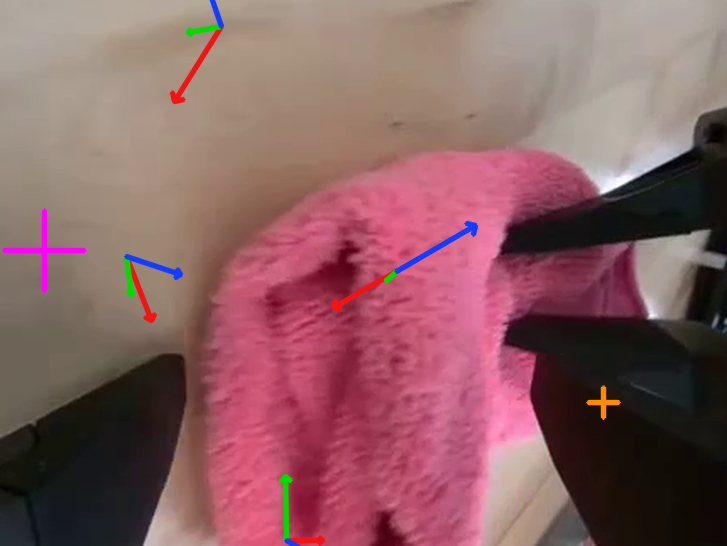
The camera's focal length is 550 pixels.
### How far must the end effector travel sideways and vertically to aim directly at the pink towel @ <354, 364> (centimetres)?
left 0.3, up 0.0

